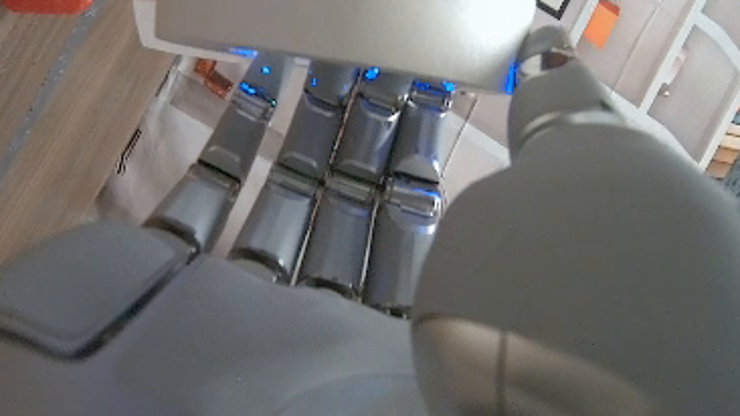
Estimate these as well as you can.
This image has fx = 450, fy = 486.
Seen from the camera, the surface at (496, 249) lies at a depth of 6 centimeters.
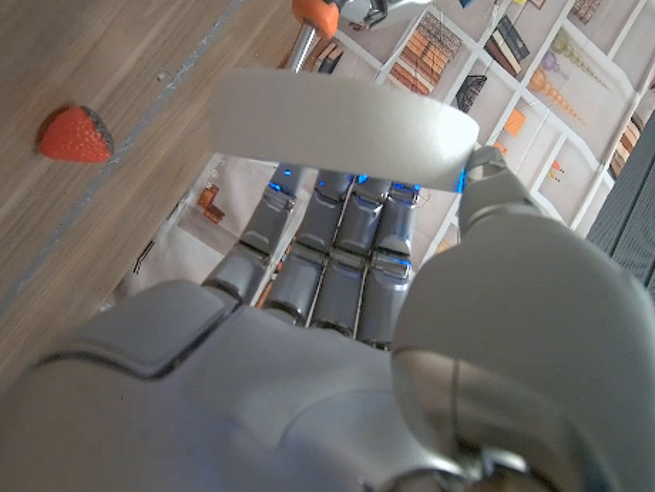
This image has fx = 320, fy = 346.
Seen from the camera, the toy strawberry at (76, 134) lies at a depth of 27 centimeters.
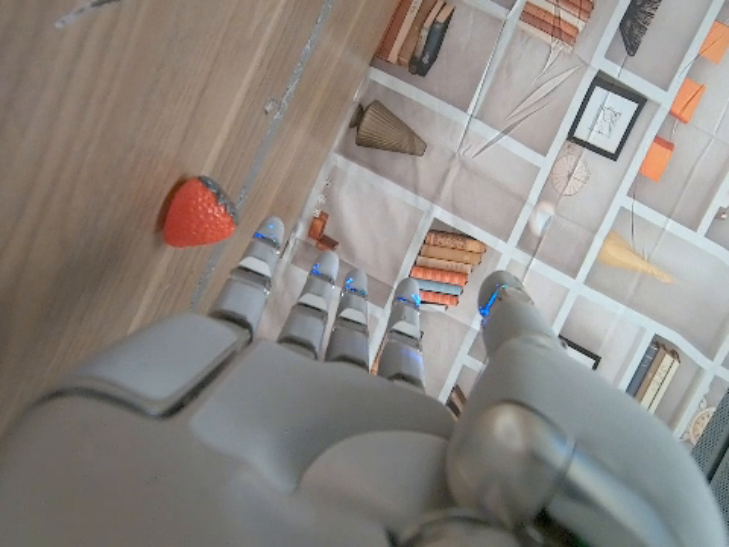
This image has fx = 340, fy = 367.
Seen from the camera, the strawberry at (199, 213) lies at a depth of 22 centimeters.
